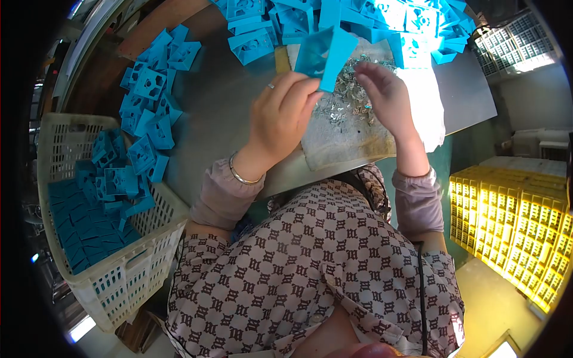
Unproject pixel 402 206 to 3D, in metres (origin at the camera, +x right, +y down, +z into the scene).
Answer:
(0.185, 0.059, 0.297)

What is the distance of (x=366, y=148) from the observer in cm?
37.1

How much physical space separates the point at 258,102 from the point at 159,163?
1.258ft

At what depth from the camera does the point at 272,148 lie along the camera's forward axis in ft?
0.693

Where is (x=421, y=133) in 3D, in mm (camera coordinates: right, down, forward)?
(274, -92, 347)

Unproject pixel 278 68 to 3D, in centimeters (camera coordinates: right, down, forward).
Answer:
(-5.0, -23.0, 35.2)

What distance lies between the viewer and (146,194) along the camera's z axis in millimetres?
374

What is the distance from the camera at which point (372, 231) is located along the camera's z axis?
23.9 cm

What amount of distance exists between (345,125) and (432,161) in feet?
3.707

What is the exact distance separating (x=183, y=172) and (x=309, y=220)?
1.206 feet

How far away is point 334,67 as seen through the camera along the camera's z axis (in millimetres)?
183

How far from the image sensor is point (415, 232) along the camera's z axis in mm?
292

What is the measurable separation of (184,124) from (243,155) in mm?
308

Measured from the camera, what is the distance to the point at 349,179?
1.488ft

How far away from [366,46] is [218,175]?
0.404 m

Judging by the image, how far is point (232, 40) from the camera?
11.62 inches

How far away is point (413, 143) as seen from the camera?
0.240 metres

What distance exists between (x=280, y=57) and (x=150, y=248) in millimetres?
511
